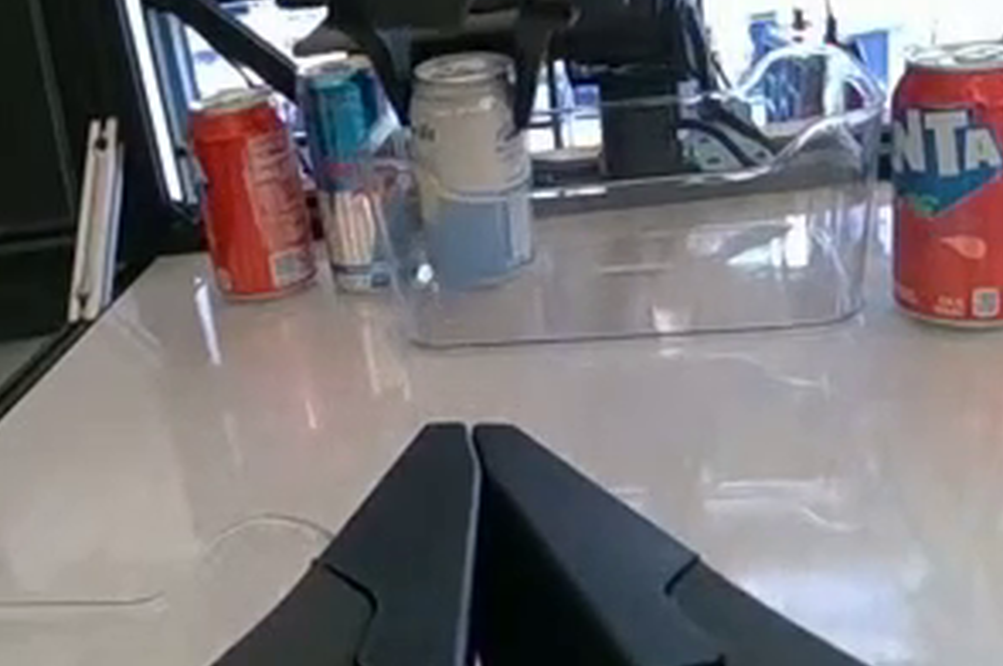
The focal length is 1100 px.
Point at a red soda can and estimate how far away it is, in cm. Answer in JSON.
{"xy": [974, 96], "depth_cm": 46.6}
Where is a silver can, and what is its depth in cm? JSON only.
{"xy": [467, 141], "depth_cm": 56.7}
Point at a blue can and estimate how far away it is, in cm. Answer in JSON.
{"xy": [338, 90], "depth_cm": 65.5}
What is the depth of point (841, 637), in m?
0.339
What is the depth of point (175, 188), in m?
0.838
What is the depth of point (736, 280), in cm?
56.8
